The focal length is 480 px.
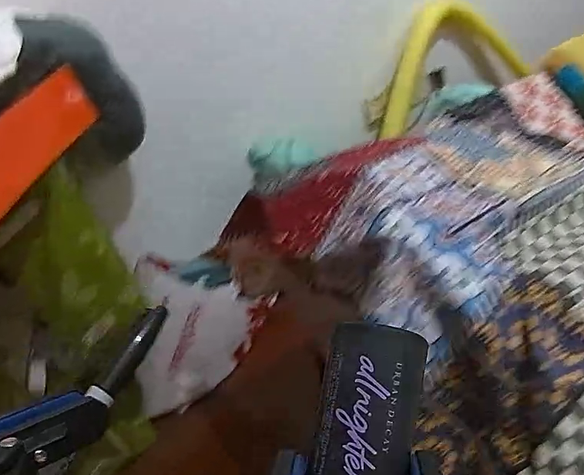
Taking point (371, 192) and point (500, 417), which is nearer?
point (500, 417)

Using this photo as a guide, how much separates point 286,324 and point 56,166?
65.3cm

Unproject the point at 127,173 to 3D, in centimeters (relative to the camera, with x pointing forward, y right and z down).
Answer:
(107.2, -38.4, -16.2)

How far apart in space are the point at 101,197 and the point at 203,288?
0.362 meters

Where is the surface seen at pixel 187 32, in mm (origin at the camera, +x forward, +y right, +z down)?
(1001, -242, -474)

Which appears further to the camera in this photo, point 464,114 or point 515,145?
point 464,114

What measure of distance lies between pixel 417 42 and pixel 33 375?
3.901 feet

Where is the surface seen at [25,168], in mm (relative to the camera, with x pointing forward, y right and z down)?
(488, -307, -96)

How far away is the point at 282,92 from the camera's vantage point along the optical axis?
1.177 metres

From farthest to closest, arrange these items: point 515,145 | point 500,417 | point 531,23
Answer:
1. point 531,23
2. point 515,145
3. point 500,417

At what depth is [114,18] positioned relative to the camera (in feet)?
2.976

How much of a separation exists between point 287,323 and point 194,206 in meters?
0.385

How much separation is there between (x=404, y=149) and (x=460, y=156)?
0.063m

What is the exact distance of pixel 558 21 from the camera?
59.98 inches

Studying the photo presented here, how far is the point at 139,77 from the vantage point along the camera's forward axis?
0.995 m

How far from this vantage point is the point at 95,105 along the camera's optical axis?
0.774m

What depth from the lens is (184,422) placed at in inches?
36.40

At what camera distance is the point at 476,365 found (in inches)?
14.07

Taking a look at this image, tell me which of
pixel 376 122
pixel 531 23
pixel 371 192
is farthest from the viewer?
pixel 531 23

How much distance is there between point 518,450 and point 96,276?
568 millimetres

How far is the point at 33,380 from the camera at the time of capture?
0.626m

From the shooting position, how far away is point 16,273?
556mm
